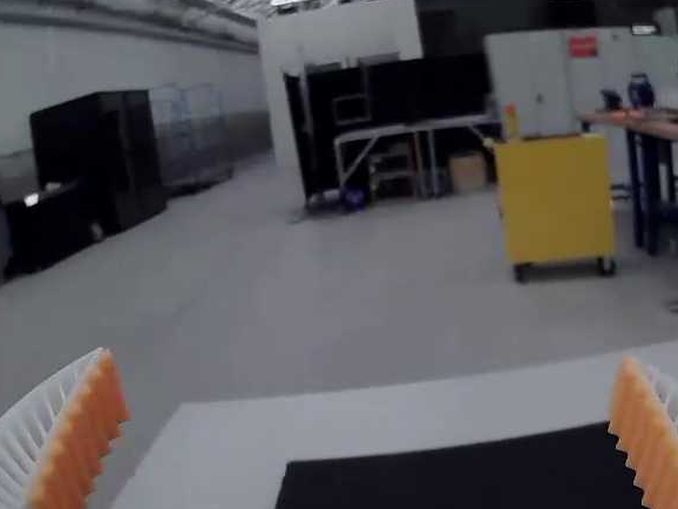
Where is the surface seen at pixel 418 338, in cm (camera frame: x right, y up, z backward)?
(41.1, -43.7, -334.7)

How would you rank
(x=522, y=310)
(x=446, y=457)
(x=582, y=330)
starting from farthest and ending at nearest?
(x=522, y=310) → (x=582, y=330) → (x=446, y=457)

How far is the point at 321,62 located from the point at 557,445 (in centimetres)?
766.2

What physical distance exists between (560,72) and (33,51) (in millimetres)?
5888

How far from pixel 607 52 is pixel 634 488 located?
249.68 inches

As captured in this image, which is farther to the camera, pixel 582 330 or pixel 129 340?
pixel 129 340

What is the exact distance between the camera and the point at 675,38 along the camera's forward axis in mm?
5715

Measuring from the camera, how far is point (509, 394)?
956mm

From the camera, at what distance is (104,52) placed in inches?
298.51

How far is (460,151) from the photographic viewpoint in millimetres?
6779

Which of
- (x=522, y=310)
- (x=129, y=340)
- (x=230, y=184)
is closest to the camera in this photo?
(x=522, y=310)

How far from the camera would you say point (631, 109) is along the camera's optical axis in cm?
458.0

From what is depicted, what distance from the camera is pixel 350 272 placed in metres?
4.792

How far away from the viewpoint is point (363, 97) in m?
6.771

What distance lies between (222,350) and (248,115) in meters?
7.127

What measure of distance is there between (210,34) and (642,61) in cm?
660.7

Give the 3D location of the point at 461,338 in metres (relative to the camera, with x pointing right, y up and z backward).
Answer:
(0.623, -0.428, -3.248)

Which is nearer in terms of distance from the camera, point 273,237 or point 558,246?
point 558,246

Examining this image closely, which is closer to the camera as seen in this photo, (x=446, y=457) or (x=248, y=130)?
(x=446, y=457)

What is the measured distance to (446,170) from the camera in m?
6.864

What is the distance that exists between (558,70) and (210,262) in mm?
3945

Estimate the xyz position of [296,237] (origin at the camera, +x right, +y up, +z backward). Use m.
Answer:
(-0.414, 0.164, -6.262)

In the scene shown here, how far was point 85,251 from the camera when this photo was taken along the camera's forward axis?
7.175m
